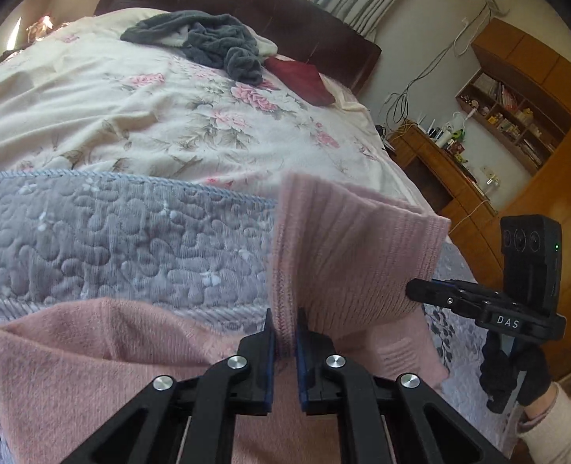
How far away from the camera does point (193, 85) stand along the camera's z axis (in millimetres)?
467

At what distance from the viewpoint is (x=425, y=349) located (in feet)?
0.933

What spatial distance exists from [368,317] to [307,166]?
37.8cm

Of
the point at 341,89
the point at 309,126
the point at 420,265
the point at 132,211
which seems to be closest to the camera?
the point at 420,265

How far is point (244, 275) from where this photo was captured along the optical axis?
0.257m

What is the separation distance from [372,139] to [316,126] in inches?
21.92

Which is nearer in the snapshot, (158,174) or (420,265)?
(420,265)

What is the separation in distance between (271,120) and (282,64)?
23.30 inches

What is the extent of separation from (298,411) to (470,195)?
1.915m

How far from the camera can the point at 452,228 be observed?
1.514 m

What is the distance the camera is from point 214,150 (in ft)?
1.142

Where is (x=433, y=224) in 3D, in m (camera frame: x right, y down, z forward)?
(0.119, -0.008, 0.169)

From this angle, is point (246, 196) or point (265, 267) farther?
point (246, 196)

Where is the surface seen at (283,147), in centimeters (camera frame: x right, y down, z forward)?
(-0.4, -18.2, 49.9)

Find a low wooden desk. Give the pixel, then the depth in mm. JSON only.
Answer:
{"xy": [438, 170], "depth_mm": 1657}

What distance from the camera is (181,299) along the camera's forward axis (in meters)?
0.197

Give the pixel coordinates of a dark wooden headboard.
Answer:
(308,28)

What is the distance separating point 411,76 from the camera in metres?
1.570

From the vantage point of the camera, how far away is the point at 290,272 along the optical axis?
11.2 centimetres
